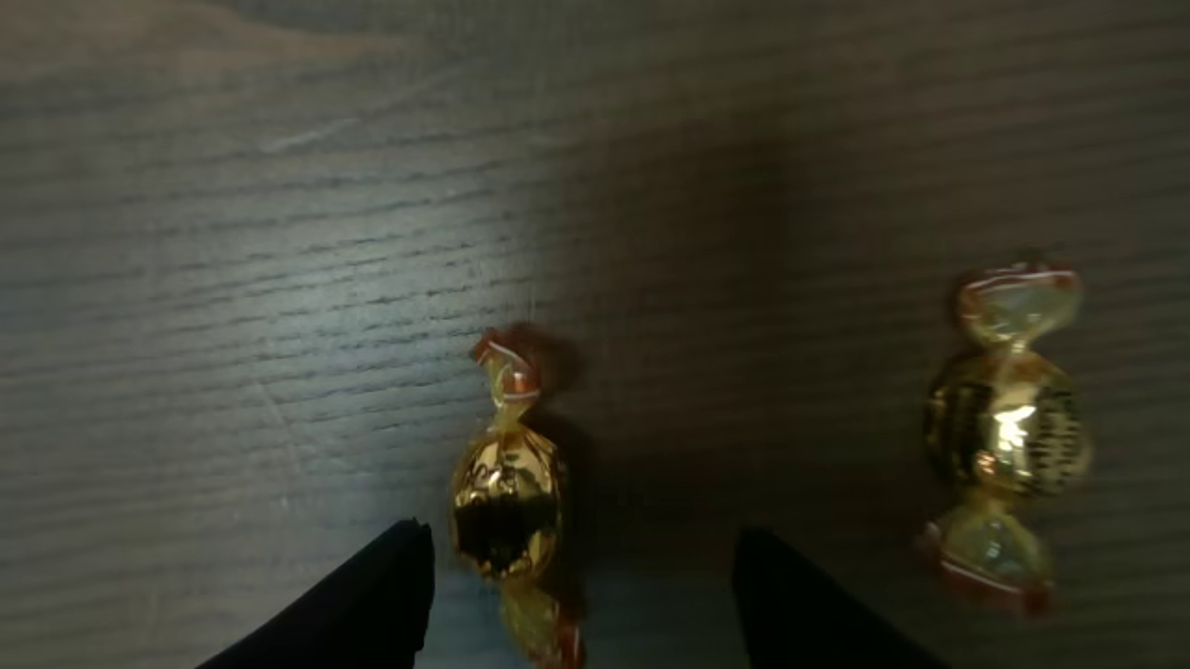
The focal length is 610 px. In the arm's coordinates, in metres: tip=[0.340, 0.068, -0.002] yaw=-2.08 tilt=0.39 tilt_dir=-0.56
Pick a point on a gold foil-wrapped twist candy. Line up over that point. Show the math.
Gold foil-wrapped twist candy: at (1006, 437)
Where the gripper would land: (592, 501)
Gap right in the image ≈ 0.065 m
Gap up in the image ≈ 0.017 m
Image right, in the arm's axes = (cos(yaw), sin(yaw)) = (cos(-2.08), sin(-2.08)) = (-0.487, -0.873)
Image up, in the arm's axes = (-sin(yaw), cos(yaw)) = (0.873, -0.487)
Move = gap right × image right + gap up × image up = 0.065 × (-0.487, -0.873) + 0.017 × (0.873, -0.487) = (-0.017, -0.065) m
Goal = tip + move = (0.340, 0.068) + (-0.017, -0.065) = (0.323, 0.003) m
Length of the move = √((-0.017)² + (-0.065)²) = 0.067 m
Already lined up (within 0.02 m)? 0.067 ≥ 0.02, so no
